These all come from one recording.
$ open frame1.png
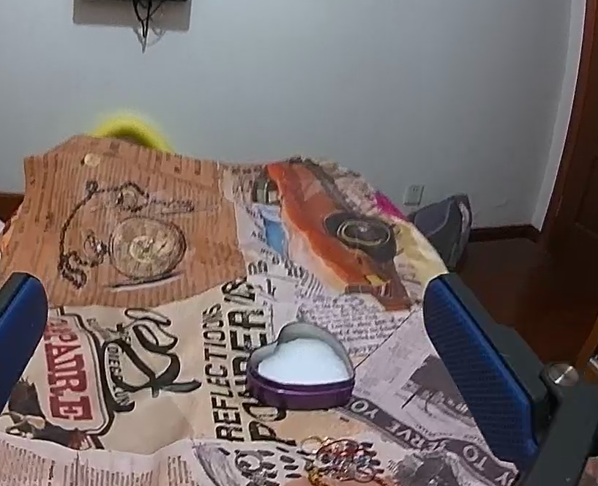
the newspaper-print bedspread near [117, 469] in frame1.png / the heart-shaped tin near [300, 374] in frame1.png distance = 186 millimeters
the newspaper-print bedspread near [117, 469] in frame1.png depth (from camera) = 298 millimeters
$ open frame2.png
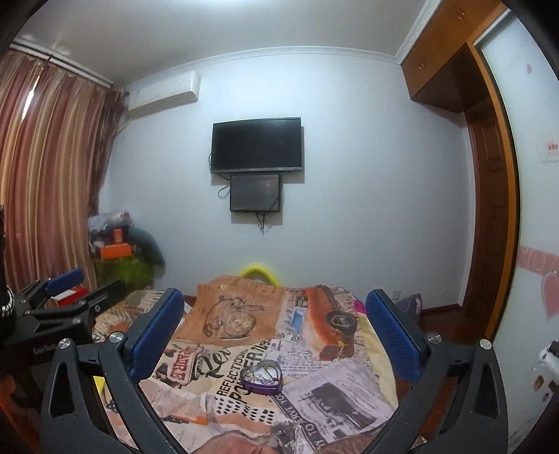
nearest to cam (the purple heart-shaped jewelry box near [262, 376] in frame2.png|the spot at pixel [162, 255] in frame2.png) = the purple heart-shaped jewelry box near [262, 376] in frame2.png
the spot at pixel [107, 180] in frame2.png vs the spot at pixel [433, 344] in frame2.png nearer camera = the spot at pixel [433, 344] in frame2.png
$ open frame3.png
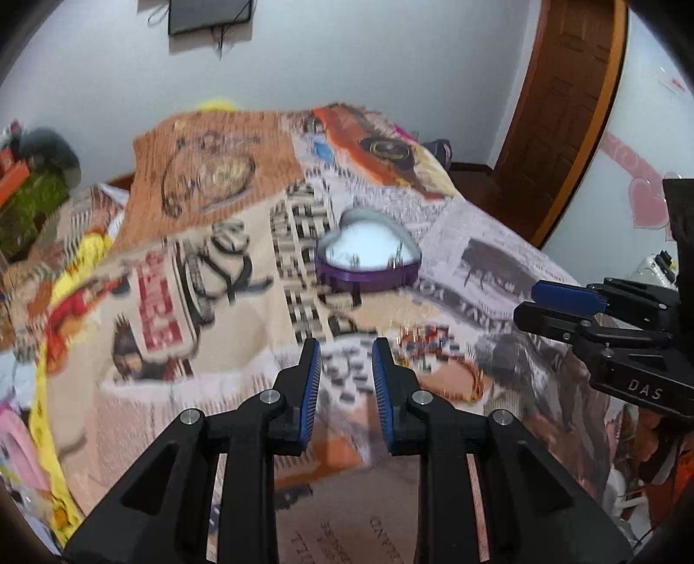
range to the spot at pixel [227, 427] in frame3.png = 67 millimeters
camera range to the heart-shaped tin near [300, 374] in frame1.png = 413 millimeters
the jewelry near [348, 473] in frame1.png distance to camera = 331 millimeters
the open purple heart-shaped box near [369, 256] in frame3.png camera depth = 252 millimeters
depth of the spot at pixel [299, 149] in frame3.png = 519 millimeters
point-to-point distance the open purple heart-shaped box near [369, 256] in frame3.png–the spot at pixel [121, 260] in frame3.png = 376 millimeters
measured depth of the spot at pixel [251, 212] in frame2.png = 1704 millimeters
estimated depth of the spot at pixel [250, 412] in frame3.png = 70 millimeters
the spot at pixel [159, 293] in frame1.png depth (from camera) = 645 millimeters
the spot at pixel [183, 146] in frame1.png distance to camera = 1578 millimeters
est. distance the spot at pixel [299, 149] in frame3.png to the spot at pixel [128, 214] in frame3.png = 403 millimeters
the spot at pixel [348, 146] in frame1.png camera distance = 1763 millimeters
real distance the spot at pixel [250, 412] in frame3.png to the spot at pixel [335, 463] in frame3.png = 97 millimeters
